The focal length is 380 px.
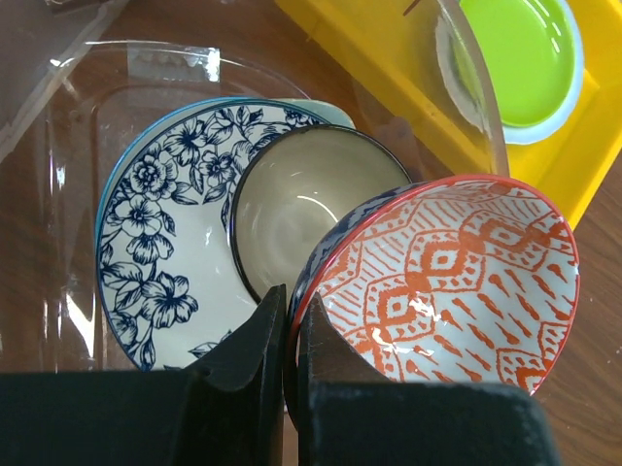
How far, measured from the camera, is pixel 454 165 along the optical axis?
37.1cm

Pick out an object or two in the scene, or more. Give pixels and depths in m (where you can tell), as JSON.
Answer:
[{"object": "yellow tray", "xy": [389, 68], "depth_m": 0.297}, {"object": "transparent pinkish plastic bin", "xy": [468, 73]}, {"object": "red-and-white patterned dish", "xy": [447, 282], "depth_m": 0.171}, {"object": "lime-green plate", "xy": [515, 53], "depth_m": 0.379}, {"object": "blue floral plate", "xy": [160, 242], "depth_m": 0.248}]

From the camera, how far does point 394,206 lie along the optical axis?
122 mm

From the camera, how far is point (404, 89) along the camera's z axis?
12.18 inches

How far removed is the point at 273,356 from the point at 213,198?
0.191m

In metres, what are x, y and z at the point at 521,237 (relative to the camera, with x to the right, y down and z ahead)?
(0.081, 0.000, 0.150)

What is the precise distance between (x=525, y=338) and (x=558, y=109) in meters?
0.330

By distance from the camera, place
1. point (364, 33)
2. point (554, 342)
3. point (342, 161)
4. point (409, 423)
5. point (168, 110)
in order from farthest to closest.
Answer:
point (168, 110), point (364, 33), point (342, 161), point (554, 342), point (409, 423)

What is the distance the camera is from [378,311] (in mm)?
170

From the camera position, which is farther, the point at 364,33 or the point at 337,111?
the point at 337,111

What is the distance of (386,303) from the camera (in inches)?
6.72

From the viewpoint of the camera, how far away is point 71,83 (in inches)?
11.70

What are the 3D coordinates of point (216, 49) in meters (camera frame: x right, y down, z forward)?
(-0.088, -0.164, 0.329)

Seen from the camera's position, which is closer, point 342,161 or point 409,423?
point 409,423

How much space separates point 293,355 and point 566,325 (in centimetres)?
11.4

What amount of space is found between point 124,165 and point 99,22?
153mm

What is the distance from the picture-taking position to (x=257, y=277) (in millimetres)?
222

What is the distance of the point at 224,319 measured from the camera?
0.263m
